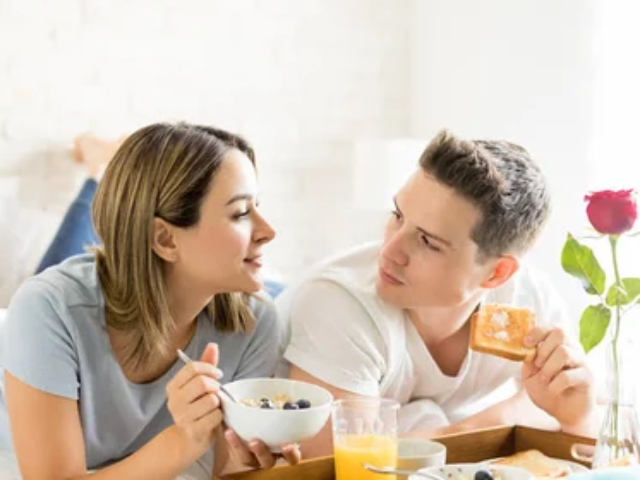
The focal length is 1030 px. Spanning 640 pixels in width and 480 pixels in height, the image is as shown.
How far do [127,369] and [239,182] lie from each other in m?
0.37

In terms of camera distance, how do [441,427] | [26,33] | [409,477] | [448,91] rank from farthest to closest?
1. [448,91]
2. [26,33]
3. [441,427]
4. [409,477]

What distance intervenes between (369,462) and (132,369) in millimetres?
551

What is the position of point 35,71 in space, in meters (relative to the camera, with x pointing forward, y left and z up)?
(3.27, 0.90, 0.53)

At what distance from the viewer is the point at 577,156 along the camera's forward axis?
3607mm

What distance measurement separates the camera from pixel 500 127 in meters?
3.89

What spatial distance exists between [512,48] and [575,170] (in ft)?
1.80

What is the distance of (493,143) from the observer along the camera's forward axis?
2027 millimetres

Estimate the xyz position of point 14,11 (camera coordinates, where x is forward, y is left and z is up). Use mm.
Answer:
(3226, 948, 711)

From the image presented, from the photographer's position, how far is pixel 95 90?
3.38m

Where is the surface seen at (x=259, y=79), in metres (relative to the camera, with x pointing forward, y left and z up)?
(3.77, 0.22, 0.58)

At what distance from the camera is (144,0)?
11.5ft

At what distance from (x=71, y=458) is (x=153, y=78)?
2.12 meters

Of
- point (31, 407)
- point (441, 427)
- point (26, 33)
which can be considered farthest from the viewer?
point (26, 33)

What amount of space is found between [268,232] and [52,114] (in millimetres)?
1719

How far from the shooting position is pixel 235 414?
142 cm

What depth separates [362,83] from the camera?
13.3 feet

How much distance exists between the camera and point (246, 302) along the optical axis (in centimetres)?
194

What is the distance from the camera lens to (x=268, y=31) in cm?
379

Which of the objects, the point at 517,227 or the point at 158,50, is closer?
the point at 517,227

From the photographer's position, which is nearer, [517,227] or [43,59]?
[517,227]

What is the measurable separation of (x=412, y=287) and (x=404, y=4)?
2.45 metres
